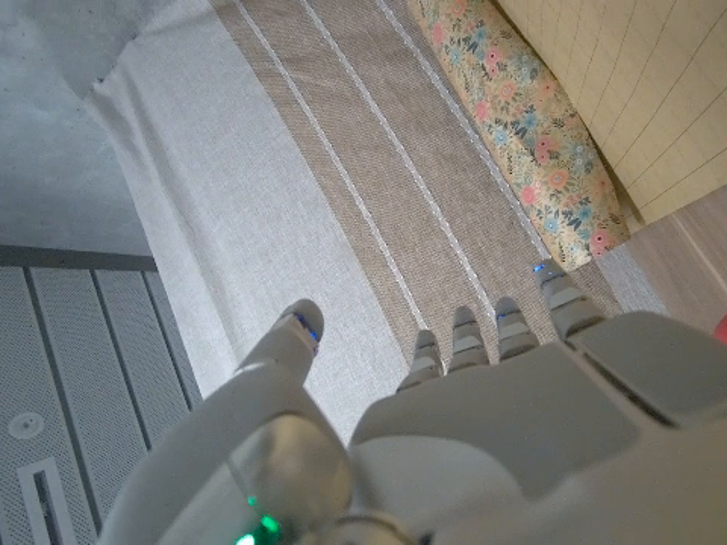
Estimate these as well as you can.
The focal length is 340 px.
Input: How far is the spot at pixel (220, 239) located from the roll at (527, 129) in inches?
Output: 24.8
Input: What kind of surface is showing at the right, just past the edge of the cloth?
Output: It is a surface with a brownish wood-grain look.
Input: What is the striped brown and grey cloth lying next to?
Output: a flower-patterned item
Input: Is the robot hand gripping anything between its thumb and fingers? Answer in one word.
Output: No
